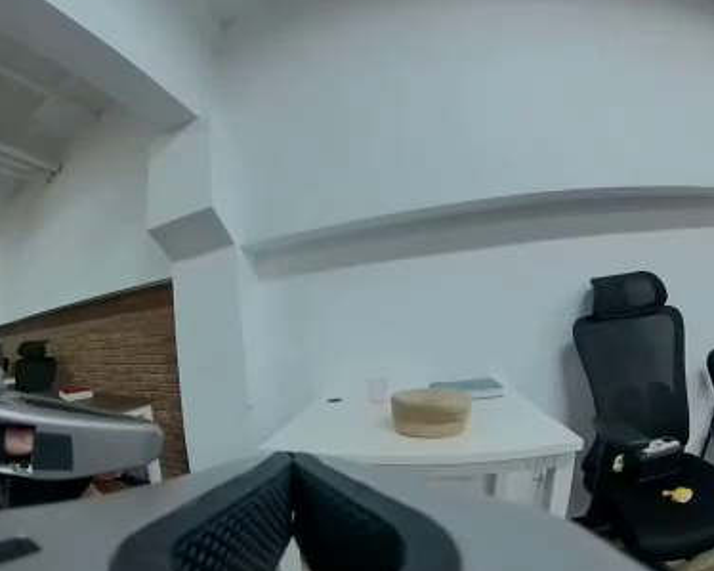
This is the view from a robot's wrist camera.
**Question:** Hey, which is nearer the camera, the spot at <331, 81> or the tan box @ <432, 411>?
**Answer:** the tan box @ <432, 411>

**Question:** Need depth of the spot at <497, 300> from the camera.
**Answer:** 1.20 metres

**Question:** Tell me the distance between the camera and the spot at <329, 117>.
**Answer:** 1.25 metres

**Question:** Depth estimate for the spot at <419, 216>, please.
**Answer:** 1.22 metres

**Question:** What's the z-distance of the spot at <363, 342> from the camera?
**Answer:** 1.26 metres

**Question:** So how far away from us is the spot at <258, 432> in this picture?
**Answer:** 1.14 metres

